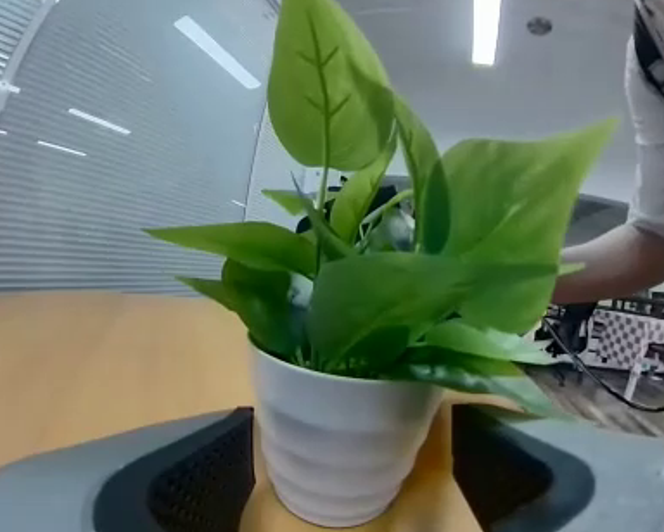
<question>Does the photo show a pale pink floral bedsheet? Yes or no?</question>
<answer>No.</answer>
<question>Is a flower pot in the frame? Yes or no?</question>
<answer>Yes.</answer>
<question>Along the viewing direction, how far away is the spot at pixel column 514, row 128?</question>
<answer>About 2.297 m.</answer>
